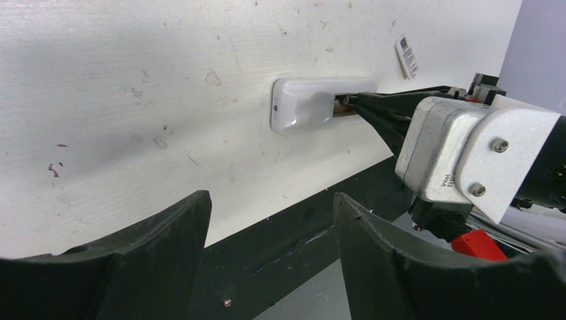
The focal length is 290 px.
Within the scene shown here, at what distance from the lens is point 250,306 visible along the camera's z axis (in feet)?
1.077

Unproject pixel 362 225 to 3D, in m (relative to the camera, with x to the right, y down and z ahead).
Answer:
(0.027, 0.021, 0.097)

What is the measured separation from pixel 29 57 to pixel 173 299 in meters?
0.144

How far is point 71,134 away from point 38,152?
19 mm

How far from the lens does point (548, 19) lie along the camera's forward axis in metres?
0.560

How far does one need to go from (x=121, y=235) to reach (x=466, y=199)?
0.134 m

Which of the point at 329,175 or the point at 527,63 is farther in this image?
the point at 527,63

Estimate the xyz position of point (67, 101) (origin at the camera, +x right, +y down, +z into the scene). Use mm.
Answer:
(-121, -35, 162)

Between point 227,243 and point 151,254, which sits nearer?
point 151,254

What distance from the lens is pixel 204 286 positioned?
0.903 ft

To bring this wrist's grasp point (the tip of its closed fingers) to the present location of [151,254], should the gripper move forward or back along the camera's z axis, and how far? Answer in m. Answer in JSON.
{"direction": "back", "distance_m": 0.066}

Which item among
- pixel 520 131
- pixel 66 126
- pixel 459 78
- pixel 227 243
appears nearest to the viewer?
pixel 520 131

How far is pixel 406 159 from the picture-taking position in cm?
13.3

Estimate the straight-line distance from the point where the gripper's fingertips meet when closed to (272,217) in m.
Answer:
0.160

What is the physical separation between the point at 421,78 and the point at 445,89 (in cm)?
17.5

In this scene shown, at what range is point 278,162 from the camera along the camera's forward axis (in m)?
0.282

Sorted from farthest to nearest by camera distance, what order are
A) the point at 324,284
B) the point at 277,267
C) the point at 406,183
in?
the point at 324,284
the point at 277,267
the point at 406,183

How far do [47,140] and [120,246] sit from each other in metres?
0.130

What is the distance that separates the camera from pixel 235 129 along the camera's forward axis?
238 mm

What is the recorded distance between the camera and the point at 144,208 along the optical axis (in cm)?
21.3

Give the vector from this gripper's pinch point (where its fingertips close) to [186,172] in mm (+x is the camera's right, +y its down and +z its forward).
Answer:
(-68, -10, 74)

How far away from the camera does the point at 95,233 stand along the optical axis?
19.7 centimetres

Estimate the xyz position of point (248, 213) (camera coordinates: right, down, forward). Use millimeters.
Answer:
(-32, 49, 281)

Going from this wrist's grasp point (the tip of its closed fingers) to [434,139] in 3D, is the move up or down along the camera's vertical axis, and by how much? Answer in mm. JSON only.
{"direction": "up", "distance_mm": 27}

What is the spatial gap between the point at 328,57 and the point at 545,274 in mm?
266

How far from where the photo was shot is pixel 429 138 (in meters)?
0.119

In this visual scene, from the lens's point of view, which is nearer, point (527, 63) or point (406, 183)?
point (406, 183)
